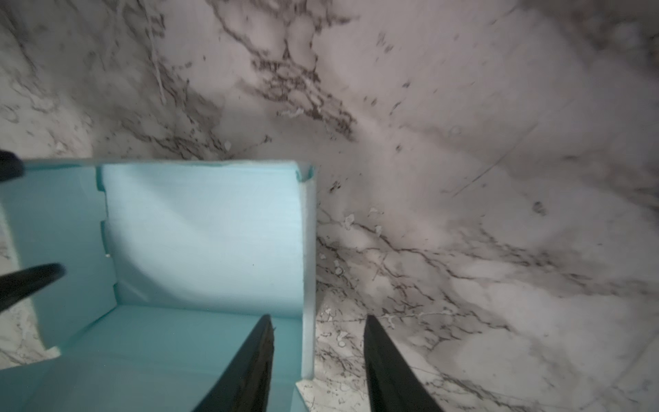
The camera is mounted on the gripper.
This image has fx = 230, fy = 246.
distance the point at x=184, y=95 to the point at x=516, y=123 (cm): 18.7
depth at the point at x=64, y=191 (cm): 13.5
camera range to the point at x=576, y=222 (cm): 13.0
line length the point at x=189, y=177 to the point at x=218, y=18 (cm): 8.7
